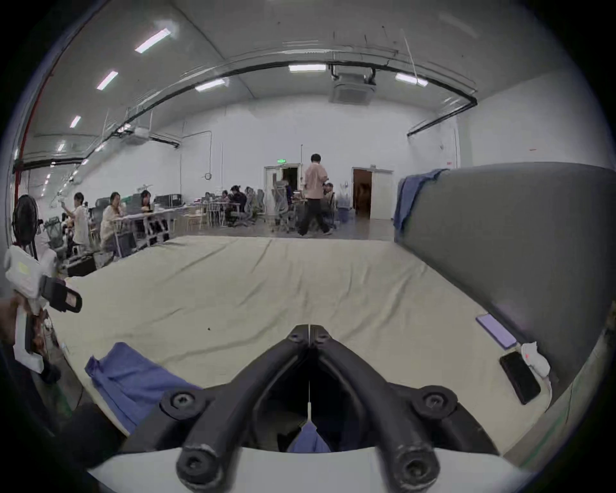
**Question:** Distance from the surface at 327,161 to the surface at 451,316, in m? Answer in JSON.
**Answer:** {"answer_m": 7.12}

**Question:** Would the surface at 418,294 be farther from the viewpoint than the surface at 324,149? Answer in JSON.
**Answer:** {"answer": false}

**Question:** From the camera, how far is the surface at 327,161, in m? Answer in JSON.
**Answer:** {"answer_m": 6.60}

